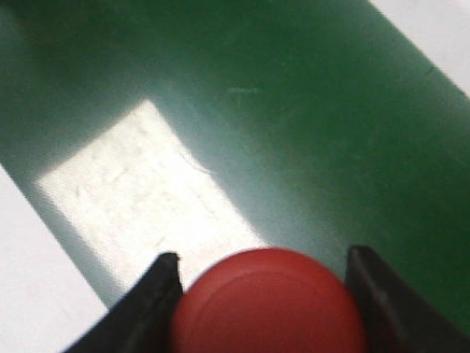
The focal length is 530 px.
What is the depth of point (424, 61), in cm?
20.1
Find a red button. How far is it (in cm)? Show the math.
Pixel: (270, 342)
Opposite edges: (171, 333), (364, 333)
Span in pixels = 364 − 171 = 193 px
Real span ≈ 3.5 cm
Depth = focal length × real span / span in pixels = 530 × 3.5 / 193 = 9.6 cm
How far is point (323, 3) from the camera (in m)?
0.209
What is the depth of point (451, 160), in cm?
19.1
